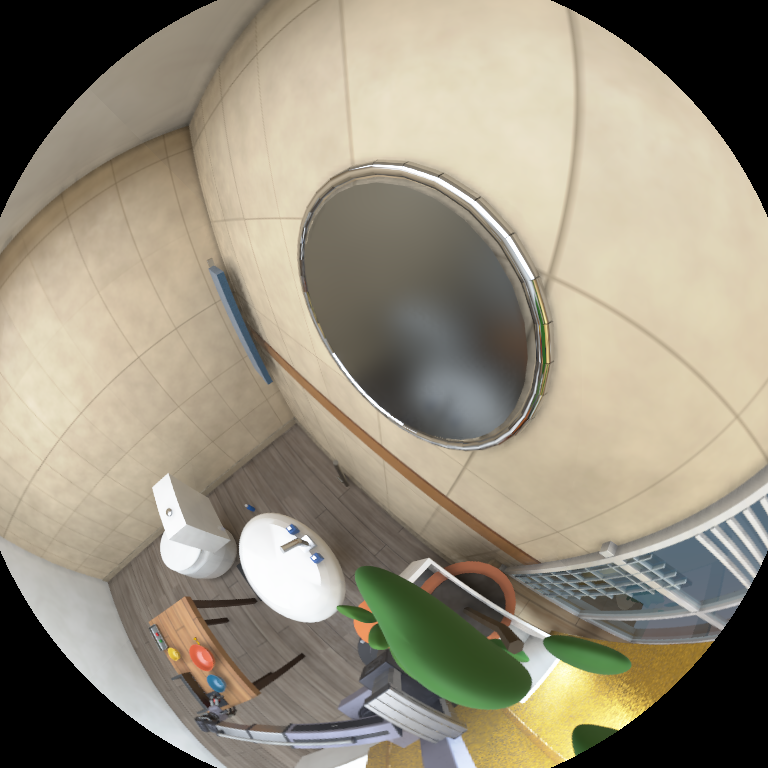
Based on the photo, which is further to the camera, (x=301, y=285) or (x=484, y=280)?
(x=301, y=285)

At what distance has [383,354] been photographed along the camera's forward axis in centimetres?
52.5

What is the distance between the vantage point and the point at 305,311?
0.70 meters

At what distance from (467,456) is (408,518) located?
115.4cm

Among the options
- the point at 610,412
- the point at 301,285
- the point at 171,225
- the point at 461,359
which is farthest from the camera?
the point at 171,225

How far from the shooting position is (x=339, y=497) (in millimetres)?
1888

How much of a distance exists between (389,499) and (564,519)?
1214mm

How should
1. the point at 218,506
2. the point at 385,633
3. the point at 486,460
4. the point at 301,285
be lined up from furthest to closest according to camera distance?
1. the point at 218,506
2. the point at 301,285
3. the point at 486,460
4. the point at 385,633

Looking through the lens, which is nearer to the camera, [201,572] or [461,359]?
[461,359]

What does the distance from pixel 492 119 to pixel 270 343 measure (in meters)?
1.38

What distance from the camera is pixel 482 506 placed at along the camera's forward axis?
2.050 feet

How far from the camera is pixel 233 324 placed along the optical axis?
1.31 m

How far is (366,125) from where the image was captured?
21.3 cm

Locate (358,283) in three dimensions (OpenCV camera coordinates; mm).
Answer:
(-47, -186, 440)

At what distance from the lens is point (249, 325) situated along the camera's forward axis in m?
1.50

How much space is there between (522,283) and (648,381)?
7.38 inches

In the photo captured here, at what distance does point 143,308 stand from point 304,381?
3.489 ft

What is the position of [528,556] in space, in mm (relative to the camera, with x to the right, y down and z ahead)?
(475, 567, 597)

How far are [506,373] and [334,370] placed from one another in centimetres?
58.6

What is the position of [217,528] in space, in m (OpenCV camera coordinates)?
(-1.107, 0.961, 1.228)

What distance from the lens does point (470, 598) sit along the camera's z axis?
0.54m

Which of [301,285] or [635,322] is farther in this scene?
[301,285]

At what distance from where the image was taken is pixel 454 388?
1.393ft
